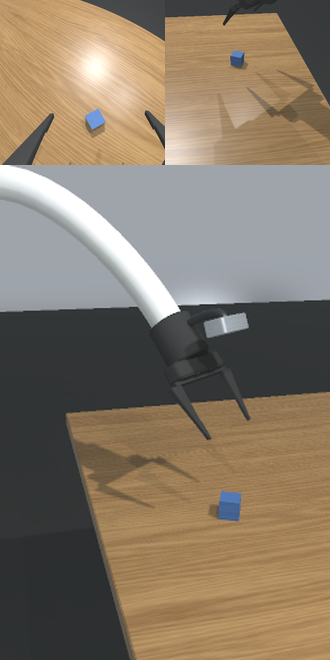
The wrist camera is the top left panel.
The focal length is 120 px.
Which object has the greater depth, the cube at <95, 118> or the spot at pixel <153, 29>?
The spot at pixel <153, 29>
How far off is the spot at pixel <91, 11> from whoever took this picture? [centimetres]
41.4 centimetres
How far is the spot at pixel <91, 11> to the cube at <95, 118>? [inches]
14.9 inches
